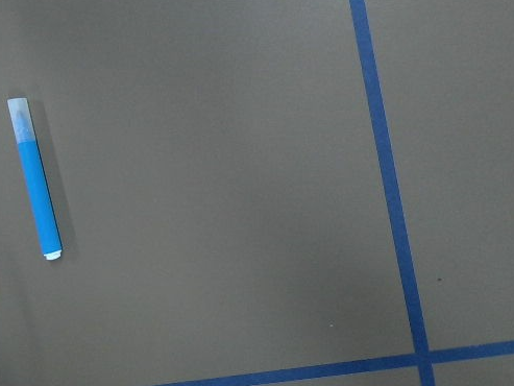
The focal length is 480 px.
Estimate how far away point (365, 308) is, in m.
0.360
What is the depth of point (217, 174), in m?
0.371
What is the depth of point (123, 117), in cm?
38.1
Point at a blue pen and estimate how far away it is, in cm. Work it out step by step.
Location: (22, 125)
Edge pixels: (16, 98), (54, 259)
Size in the image = sqrt((54 - 16)^2 + (259 - 98)^2) = 165 px
True size ≈ 13.3 cm
Depth = focal length * true size / size in the image = 480 * 13.3 / 165 = 38.7 cm
